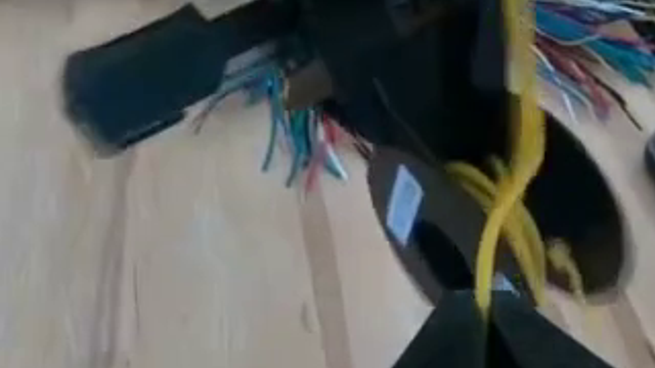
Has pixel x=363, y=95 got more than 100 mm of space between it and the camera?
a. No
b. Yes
b. Yes
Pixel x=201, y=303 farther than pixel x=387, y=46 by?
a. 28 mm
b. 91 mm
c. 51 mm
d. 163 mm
d. 163 mm
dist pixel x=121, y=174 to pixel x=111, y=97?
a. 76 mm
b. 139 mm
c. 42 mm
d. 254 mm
d. 254 mm
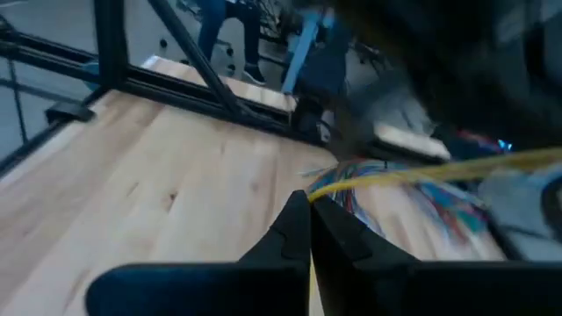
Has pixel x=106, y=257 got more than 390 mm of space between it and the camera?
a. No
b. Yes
a. No
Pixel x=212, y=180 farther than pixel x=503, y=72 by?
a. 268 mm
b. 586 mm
a. 268 mm
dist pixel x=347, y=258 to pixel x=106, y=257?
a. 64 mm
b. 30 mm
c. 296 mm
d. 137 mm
c. 296 mm
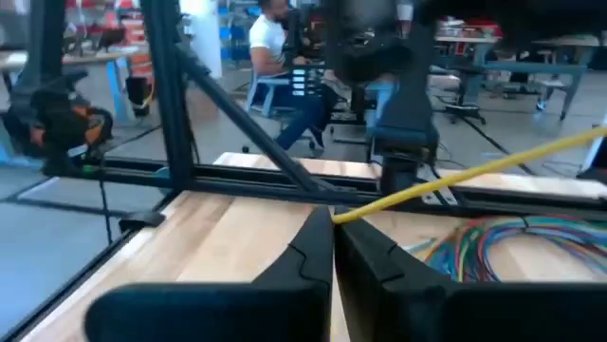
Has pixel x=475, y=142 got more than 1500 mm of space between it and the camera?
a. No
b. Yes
b. Yes
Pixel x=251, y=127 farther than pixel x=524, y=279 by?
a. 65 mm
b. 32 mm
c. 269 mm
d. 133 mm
d. 133 mm
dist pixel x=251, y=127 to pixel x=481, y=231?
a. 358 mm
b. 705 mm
a. 358 mm
